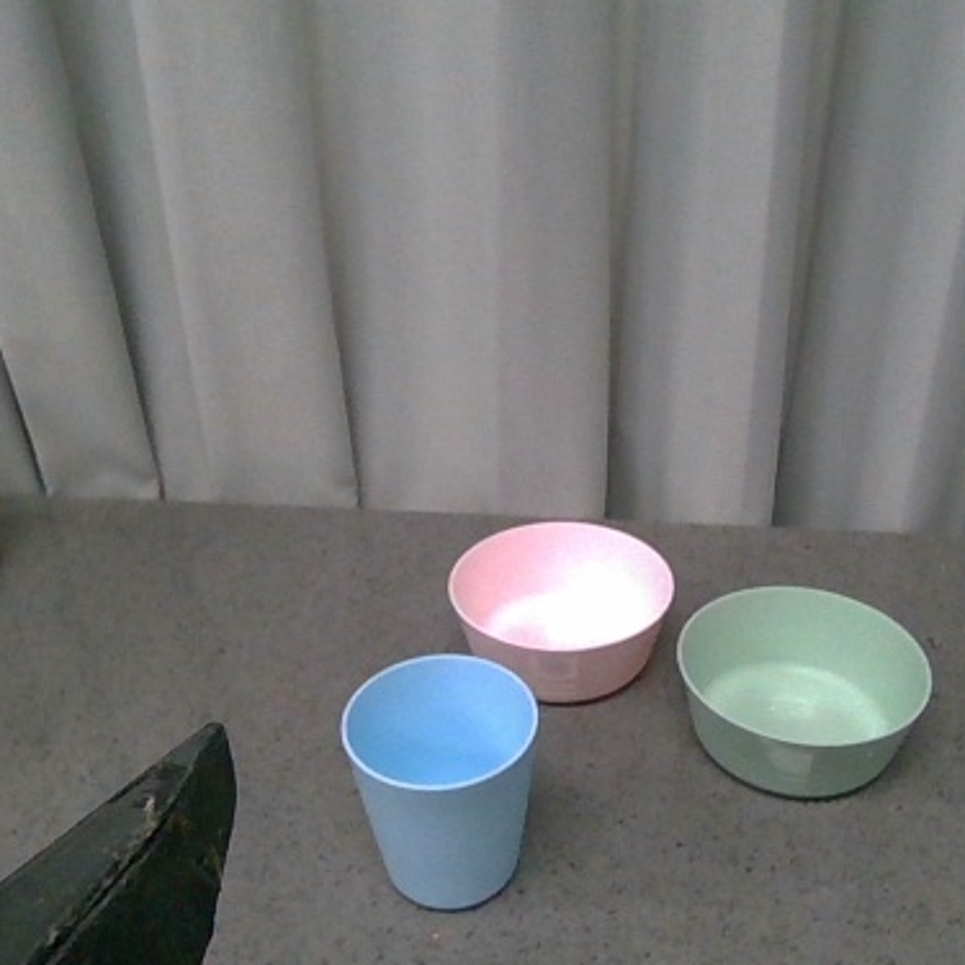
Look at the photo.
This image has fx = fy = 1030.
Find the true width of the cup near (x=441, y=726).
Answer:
about 69 millimeters
